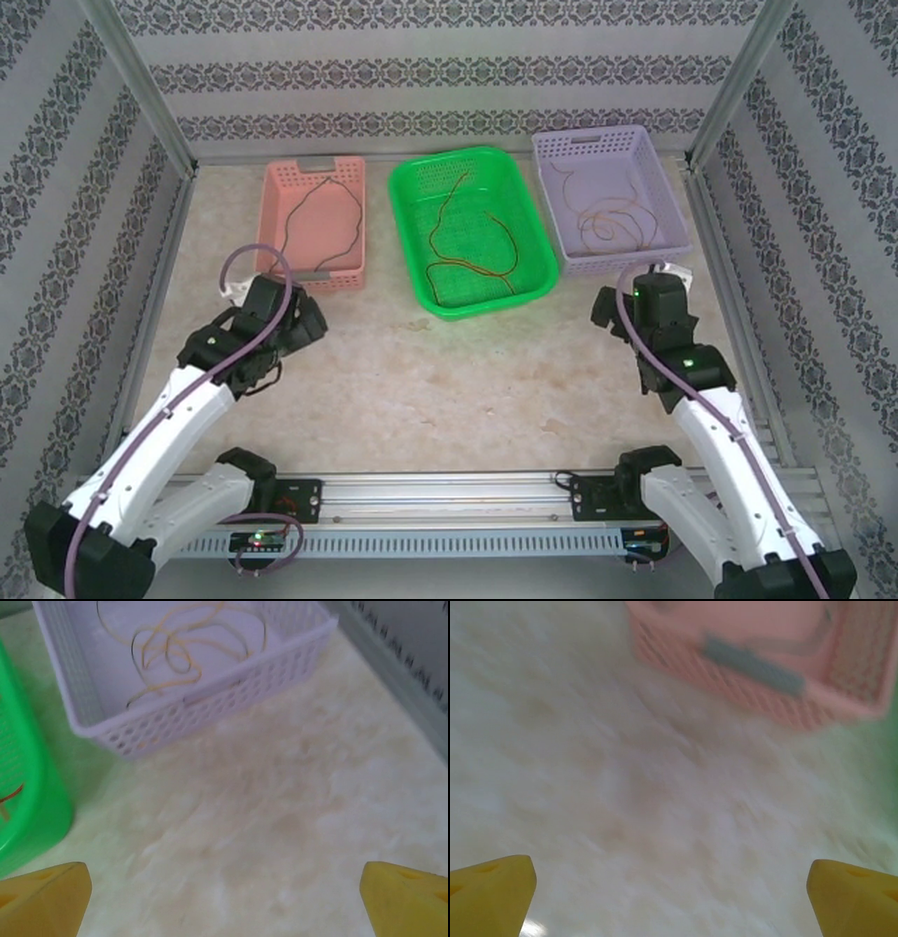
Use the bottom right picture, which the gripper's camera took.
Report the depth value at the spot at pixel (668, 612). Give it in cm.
27.7 cm

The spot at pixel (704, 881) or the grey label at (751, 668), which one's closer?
the grey label at (751, 668)

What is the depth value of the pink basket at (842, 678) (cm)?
26.6 cm

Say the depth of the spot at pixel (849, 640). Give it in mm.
282 mm

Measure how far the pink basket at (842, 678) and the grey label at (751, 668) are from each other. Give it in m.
0.134 m

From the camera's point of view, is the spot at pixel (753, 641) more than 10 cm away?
yes

